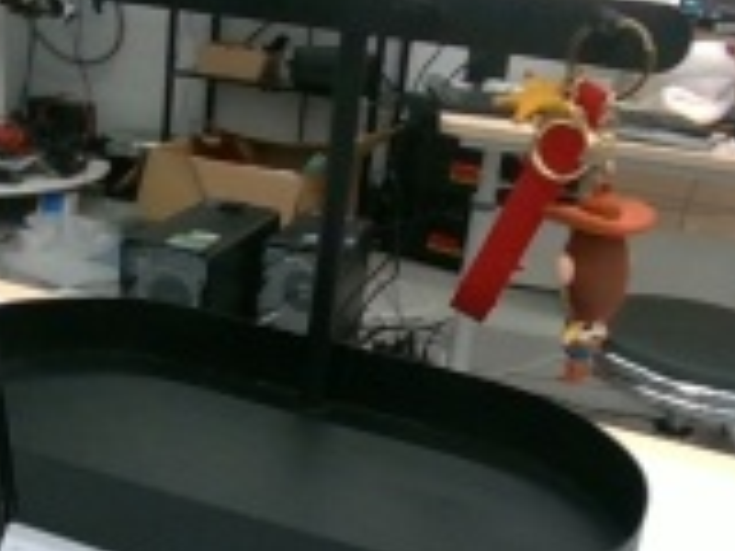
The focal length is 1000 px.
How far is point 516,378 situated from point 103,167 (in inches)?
61.46

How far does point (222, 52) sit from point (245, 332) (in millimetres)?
2828

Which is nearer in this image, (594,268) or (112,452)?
(594,268)

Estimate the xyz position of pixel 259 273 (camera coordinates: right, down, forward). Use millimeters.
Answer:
(-205, -4, 1872)

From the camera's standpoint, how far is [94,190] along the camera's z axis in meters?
3.305

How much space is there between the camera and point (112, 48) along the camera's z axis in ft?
11.145

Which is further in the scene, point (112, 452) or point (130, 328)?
point (130, 328)

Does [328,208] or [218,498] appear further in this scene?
[328,208]

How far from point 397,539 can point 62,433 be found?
14.6 centimetres

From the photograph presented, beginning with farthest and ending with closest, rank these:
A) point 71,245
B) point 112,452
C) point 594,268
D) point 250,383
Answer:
point 71,245 > point 250,383 > point 112,452 > point 594,268

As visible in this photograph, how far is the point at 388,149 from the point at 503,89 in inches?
47.91

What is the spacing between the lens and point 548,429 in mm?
424

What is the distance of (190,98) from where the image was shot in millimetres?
3413

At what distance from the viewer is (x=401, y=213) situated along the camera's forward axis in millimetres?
3011

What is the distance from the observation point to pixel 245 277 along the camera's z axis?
182.1 cm

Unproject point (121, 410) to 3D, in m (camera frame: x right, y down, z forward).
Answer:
(-0.109, 0.060, 0.433)

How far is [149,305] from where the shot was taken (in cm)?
46.7

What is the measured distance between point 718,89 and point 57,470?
1653 mm

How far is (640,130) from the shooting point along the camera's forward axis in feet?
5.124

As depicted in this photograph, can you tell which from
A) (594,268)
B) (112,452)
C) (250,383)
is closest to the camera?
(594,268)

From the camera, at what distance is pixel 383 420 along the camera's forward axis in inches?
17.67

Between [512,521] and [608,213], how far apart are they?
0.124 metres

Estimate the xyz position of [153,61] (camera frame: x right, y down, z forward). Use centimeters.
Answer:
(-72.7, -72.3, 337.5)
